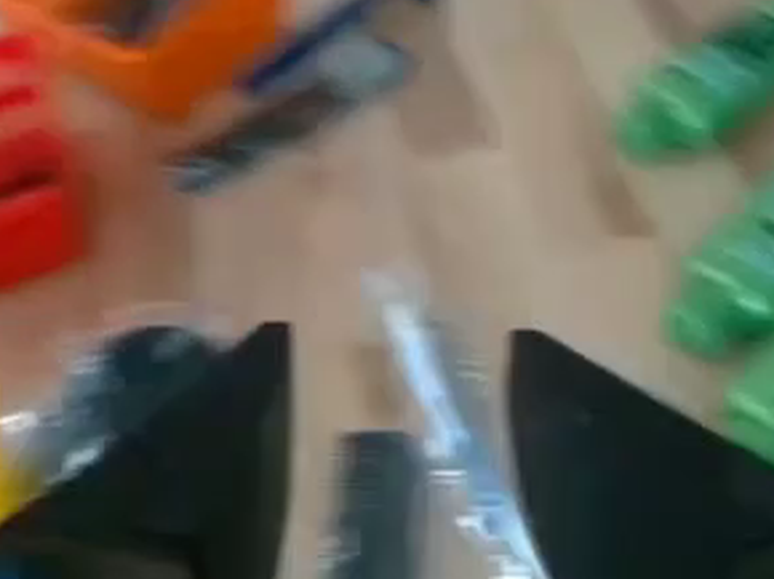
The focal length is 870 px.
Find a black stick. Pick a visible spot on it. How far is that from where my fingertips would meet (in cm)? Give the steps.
Where the fingertips would meet: pixel (402, 383), depth ≈ 11.0 cm
Black stick: pixel (372, 556), depth ≈ 29.8 cm
Ahead = object depth - fingertip depth = 29.8 - 11.0 = 18.8 cm
Right of the fingertips ≈ 0.7 cm
Down from the fingertips ≈ 9.3 cm
Straight-line distance = √(ahead² + right² + down²) = √(18.8² + 0.7² + 9.3²) = 21.0 cm
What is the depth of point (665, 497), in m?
0.067
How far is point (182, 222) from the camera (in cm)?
41.4
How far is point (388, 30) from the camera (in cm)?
47.3
